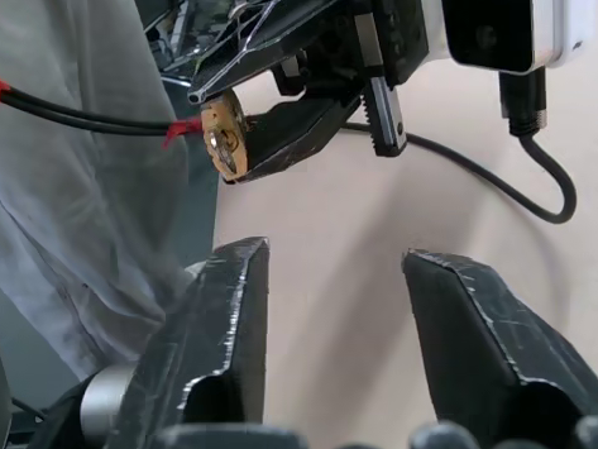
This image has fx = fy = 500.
| nearest pick (the padlock at (224, 147), the surface at (340, 339)) | The padlock at (224, 147). |
| nearest pick (the surface at (354, 283), the surface at (61, 156)) | The surface at (354, 283). |
| nearest pick (the surface at (383, 111), the surface at (57, 12)) | The surface at (383, 111). |
| nearest pick (the surface at (333, 27), the surface at (336, 377)) | The surface at (333, 27). |
| estimated 3D distance, the padlock at (224, 147) to the surface at (61, 156) | 59.9 centimetres. |
| distance between the surface at (340, 339) and the surface at (354, 283) | 3.6 centimetres. |
